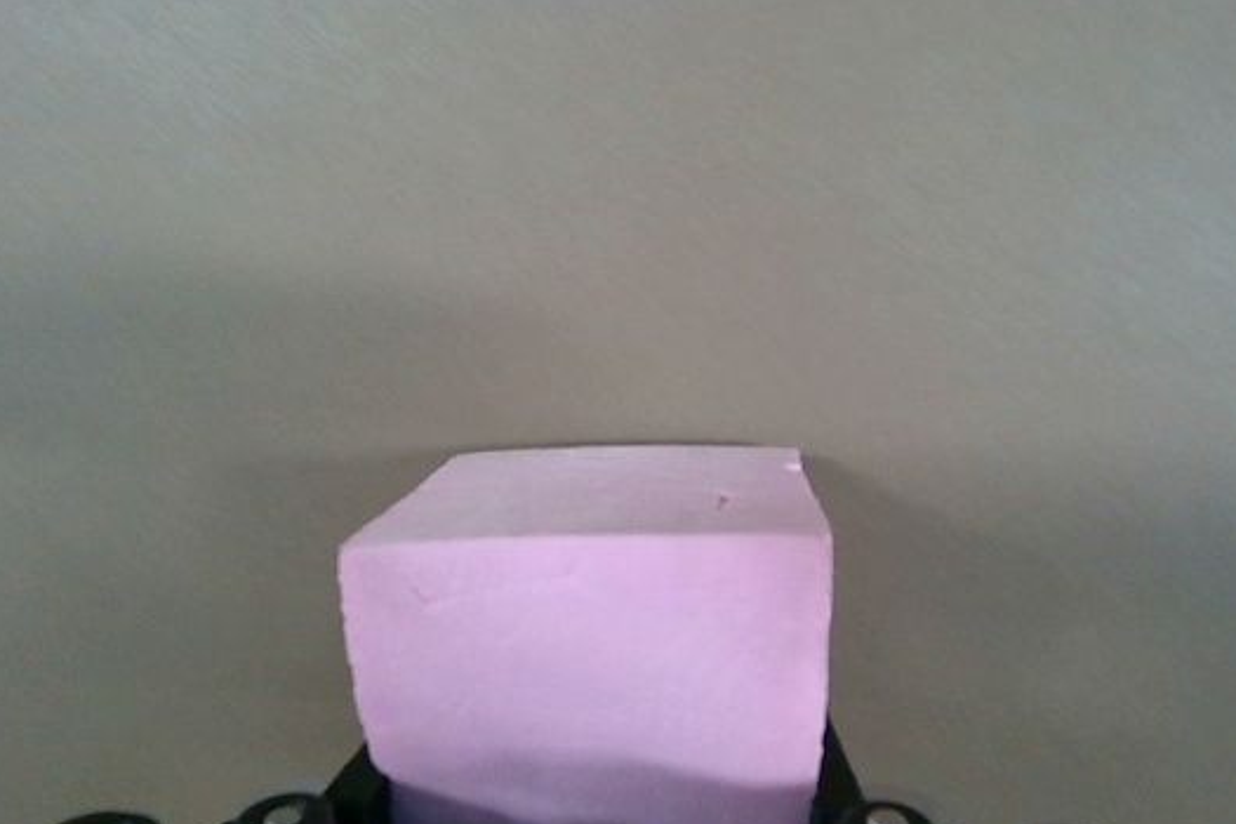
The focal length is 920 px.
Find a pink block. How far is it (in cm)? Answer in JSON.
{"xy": [587, 629], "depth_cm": 11.3}
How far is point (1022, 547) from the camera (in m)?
0.180
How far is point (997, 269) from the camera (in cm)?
17.2
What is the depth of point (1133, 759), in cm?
18.6
